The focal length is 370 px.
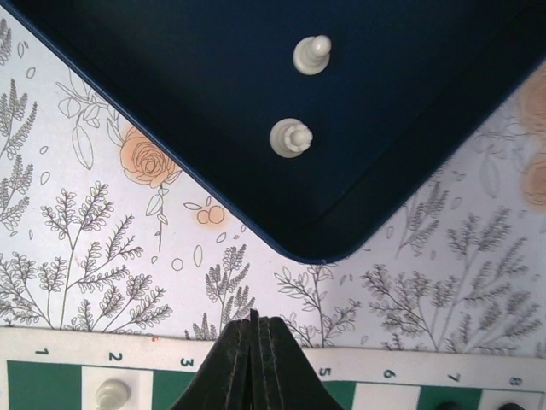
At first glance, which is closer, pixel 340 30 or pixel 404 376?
pixel 340 30

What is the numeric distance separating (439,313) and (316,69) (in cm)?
14.3

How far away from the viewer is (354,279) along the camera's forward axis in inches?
7.61

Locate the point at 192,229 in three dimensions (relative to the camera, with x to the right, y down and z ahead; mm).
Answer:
(-40, 12, 178)

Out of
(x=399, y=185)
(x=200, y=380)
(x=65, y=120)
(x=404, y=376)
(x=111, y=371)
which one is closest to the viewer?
(x=200, y=380)

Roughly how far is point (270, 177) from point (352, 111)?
50 millimetres

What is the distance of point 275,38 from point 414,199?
10.3 cm

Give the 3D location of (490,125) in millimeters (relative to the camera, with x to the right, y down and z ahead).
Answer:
(107, -39, 187)

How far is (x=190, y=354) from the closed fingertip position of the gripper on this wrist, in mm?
111

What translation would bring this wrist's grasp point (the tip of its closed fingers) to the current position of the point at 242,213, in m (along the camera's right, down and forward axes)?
(-0.007, -0.032, 0.030)

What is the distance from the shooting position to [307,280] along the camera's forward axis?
190 millimetres

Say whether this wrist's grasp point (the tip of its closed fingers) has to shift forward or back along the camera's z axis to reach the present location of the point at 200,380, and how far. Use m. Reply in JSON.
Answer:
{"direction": "back", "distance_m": 0.034}

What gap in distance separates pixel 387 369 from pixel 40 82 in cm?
22.7

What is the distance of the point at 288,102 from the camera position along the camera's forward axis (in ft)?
0.561

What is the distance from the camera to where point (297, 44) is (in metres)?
0.167

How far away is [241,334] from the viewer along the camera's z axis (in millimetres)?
81

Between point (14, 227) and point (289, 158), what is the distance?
0.450ft

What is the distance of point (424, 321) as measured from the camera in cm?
20.3

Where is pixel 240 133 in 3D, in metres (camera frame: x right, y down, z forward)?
(-0.016, -0.033, 0.171)

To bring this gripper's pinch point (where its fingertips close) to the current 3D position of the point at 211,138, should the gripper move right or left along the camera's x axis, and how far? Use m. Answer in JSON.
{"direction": "left", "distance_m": 0.025}

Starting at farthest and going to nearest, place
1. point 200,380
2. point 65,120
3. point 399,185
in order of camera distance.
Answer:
point 65,120 → point 399,185 → point 200,380

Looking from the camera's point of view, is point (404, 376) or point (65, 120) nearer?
point (65, 120)

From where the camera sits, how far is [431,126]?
15.7cm

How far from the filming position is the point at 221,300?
187mm

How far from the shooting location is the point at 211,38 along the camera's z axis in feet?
0.532

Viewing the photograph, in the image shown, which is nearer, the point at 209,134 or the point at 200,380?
the point at 200,380

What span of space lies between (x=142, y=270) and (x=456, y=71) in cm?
17.9
